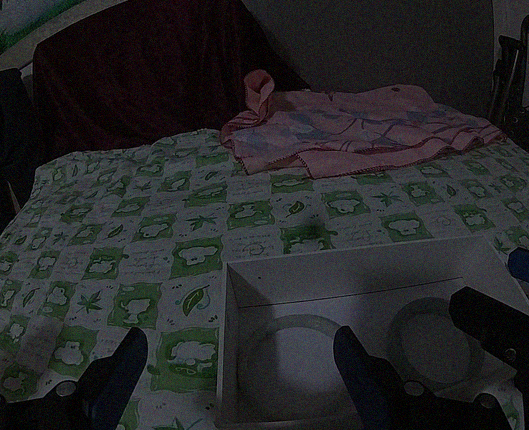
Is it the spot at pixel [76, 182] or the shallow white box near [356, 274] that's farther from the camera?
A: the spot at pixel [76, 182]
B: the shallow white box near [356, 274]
A
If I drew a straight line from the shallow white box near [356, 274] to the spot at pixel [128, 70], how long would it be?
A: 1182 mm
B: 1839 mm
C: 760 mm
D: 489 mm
D
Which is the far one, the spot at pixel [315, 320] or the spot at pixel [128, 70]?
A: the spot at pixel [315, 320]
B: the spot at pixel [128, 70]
B
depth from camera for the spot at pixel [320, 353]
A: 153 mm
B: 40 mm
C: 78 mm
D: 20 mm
A
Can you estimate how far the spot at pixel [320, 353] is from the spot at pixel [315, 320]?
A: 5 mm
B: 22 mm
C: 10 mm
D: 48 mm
B
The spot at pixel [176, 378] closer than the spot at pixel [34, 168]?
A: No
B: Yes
B
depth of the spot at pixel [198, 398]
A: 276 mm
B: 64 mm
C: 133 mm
C
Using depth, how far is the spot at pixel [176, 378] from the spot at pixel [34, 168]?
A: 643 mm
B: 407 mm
A
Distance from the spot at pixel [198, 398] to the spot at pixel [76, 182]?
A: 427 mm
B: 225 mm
A
